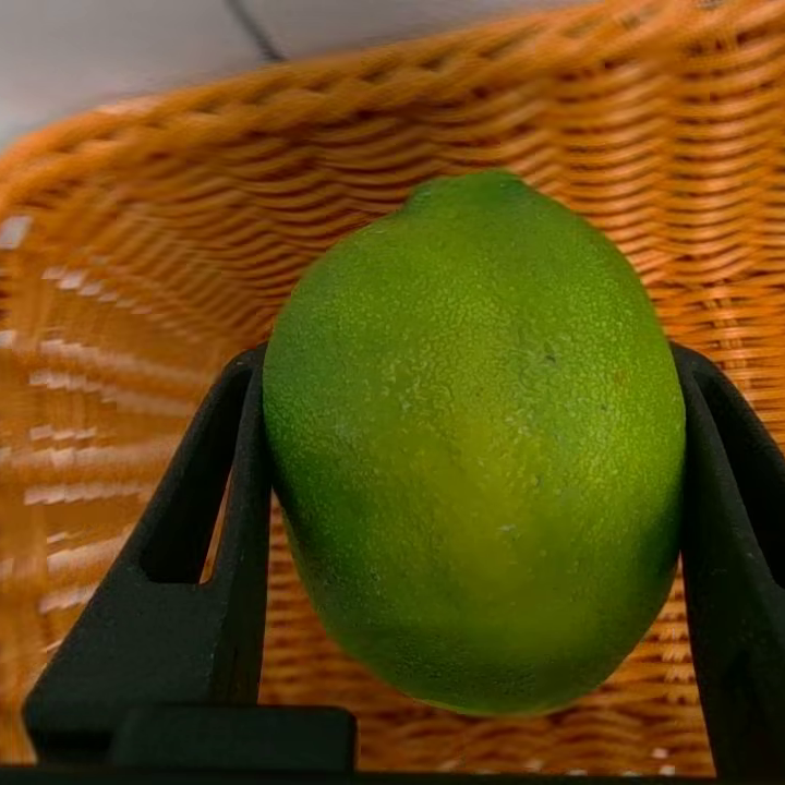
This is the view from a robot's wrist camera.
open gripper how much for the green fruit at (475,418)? Roughly 5.8 cm.
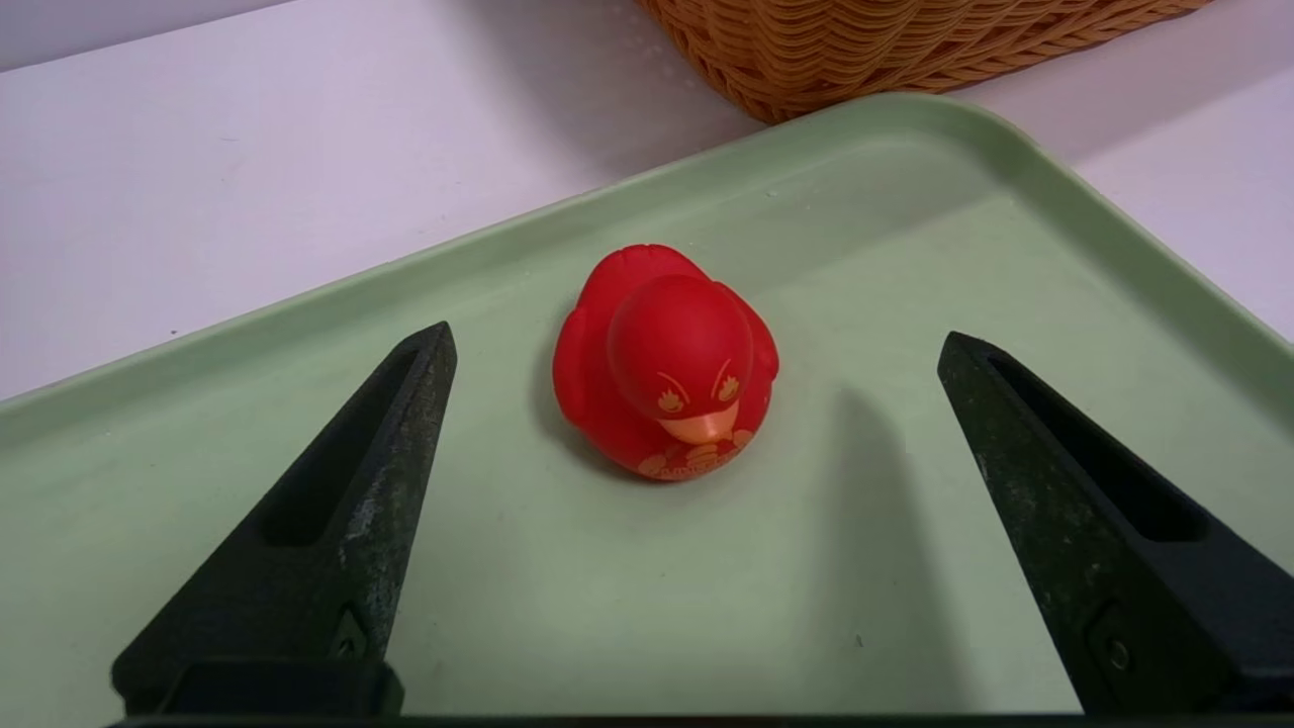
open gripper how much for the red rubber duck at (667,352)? Roughly 4.6 cm.
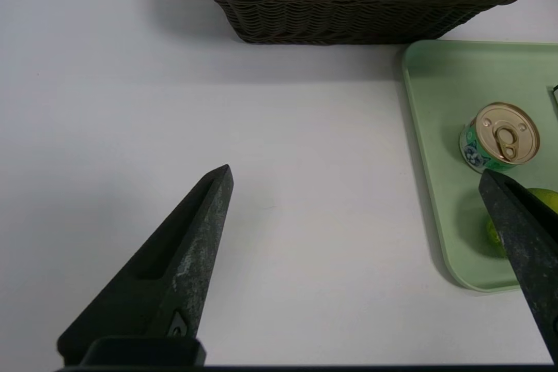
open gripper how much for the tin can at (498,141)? Roughly 7.3 cm.
